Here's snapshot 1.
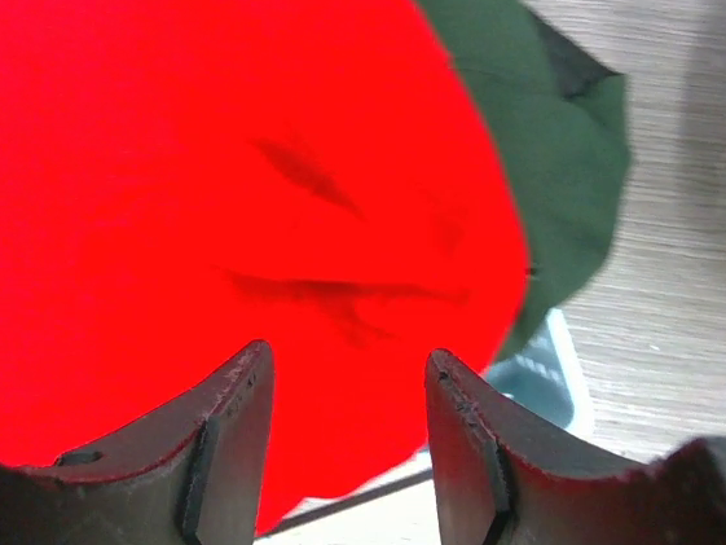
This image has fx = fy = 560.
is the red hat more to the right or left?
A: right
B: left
B

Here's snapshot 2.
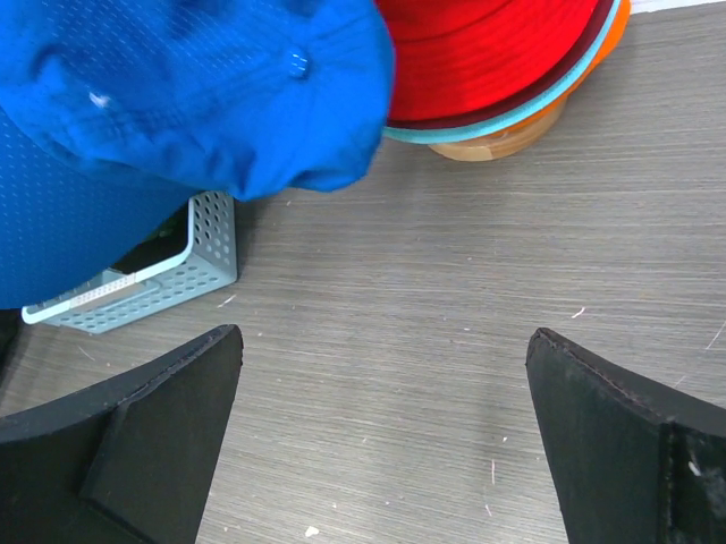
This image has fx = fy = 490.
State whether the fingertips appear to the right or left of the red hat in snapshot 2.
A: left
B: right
A

